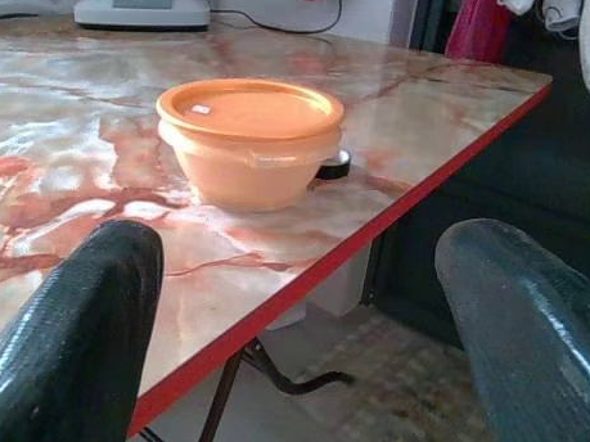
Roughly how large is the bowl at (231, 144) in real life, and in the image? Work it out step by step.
Physical size ≈ 10.8 cm
Edge pixels: (167, 144), (338, 144)
Apparent size = 338 - 167 = 171 px
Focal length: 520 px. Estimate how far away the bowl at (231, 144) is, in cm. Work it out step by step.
Distance = focal length × physical size / apparent size = 520 × 10.8 / 171 = 32.8 cm
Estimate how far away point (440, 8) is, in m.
0.93
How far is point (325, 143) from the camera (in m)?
0.33
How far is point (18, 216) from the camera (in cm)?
31.6
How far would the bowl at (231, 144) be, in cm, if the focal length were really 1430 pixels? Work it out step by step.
Distance = focal length × physical size / apparent size = 1430 × 10.8 / 171 = 90.3 cm
